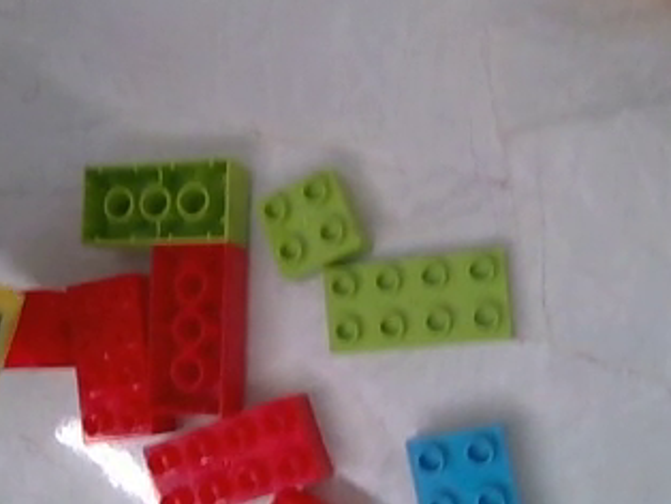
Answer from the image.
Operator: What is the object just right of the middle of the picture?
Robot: A lime green toy building brick.
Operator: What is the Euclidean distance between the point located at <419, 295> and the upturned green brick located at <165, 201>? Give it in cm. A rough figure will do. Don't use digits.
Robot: eleven centimetres
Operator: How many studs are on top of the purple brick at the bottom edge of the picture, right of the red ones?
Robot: That brick is blue, not purple; four studs are visible.
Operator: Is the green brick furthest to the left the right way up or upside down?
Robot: Upside down.
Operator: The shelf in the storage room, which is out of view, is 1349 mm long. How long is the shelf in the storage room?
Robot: The shelf in the storage room is 1349 mm long.
